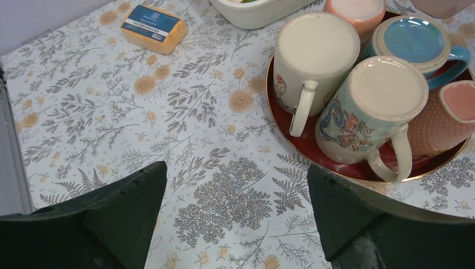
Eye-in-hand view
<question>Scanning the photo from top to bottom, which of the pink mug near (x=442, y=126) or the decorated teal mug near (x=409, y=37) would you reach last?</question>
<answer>The pink mug</answer>
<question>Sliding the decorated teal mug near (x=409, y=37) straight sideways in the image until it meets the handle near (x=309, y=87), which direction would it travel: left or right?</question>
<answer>Left</answer>
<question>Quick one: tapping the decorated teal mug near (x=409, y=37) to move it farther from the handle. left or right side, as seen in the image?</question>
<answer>Left</answer>
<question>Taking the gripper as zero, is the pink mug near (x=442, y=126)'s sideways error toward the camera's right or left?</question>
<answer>Right</answer>
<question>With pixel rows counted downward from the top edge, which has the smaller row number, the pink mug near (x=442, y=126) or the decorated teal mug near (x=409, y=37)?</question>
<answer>The decorated teal mug</answer>
